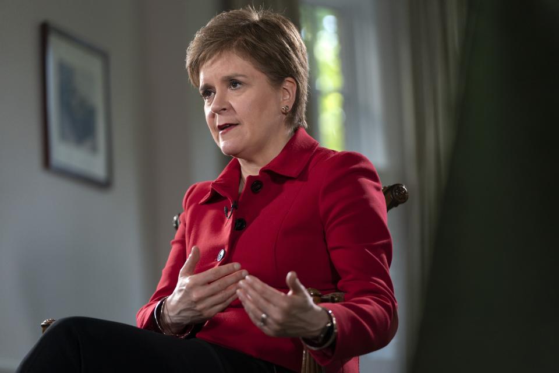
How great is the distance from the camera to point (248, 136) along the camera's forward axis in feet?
11.9

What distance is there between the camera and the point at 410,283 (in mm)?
9141

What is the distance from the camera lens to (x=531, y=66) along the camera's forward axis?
1034 centimetres

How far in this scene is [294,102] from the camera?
383 centimetres

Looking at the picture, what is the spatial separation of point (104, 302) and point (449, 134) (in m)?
3.18

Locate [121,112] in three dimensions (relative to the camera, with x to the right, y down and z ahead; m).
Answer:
(-0.91, -0.43, 8.30)

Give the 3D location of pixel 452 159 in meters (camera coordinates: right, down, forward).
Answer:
(1.24, -0.19, 10.27)

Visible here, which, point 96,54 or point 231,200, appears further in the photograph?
point 96,54

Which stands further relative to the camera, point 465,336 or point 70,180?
point 465,336

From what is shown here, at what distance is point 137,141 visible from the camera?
27.8ft

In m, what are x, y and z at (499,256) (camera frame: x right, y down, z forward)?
(1.52, 0.48, 9.90)

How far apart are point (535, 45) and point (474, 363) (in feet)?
8.03

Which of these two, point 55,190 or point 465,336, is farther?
point 465,336

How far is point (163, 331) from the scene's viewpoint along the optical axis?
3.34 metres

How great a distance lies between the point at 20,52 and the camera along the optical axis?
6766 millimetres

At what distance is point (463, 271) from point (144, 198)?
8.43ft

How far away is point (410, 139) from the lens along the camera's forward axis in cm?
945

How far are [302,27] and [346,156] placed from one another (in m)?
5.29

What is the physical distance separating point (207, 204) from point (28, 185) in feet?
10.0

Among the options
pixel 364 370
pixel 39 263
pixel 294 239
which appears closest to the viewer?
pixel 294 239

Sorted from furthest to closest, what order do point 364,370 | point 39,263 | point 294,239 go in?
point 364,370 → point 39,263 → point 294,239

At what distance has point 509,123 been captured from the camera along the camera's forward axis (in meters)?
10.3

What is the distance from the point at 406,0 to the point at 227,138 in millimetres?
6204
